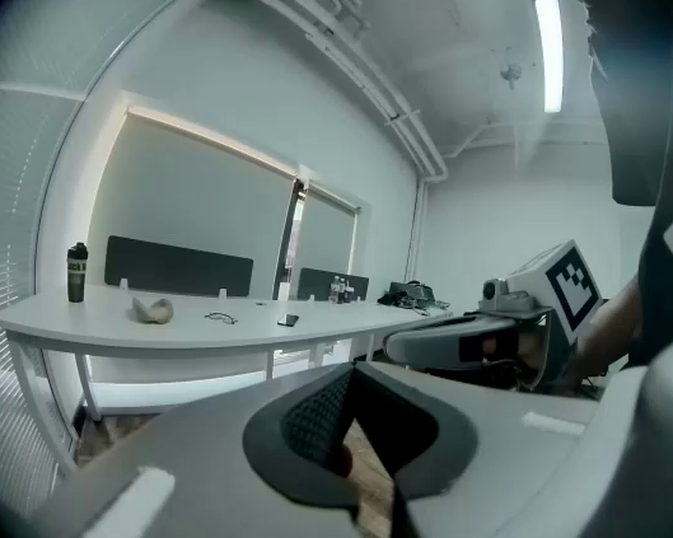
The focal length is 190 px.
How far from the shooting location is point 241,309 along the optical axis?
0.914 meters

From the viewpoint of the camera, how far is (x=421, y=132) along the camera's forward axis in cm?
202.5

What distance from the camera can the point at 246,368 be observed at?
1.288 metres

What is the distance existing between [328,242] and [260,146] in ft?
3.367

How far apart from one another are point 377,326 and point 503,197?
9.659 feet

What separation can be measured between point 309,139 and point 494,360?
1827mm

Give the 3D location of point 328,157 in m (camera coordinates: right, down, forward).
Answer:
(-0.086, -1.021, 1.620)

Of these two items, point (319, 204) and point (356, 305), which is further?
point (319, 204)

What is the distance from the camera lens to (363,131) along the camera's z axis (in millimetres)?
1940

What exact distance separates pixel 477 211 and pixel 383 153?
1714mm

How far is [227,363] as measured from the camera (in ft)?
3.934

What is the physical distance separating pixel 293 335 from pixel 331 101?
2.134 metres

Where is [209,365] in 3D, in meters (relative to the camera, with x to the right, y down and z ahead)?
(-0.873, 0.644, 1.115)

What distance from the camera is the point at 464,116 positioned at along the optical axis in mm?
2172

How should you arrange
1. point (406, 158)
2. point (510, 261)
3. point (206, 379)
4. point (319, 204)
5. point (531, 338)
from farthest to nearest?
point (406, 158) > point (510, 261) > point (319, 204) > point (206, 379) > point (531, 338)

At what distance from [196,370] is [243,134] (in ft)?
5.224

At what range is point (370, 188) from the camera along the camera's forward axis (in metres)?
2.072

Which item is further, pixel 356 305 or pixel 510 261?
pixel 510 261

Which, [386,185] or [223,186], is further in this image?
[386,185]

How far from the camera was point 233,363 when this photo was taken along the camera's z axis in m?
1.229

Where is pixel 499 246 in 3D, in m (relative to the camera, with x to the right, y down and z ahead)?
(2.336, -0.345, 2.203)

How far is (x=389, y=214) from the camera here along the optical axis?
93.08 inches

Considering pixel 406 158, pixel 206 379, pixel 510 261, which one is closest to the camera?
pixel 206 379
